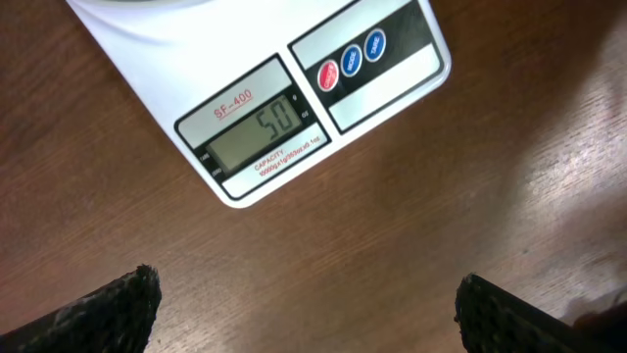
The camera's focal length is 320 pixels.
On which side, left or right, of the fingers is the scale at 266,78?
I'd say left.

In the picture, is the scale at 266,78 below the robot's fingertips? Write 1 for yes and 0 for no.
0.

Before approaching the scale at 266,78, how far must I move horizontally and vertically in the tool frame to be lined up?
Go 24 mm to the left and 45 mm up.

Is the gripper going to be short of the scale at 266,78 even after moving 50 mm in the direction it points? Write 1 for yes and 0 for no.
1

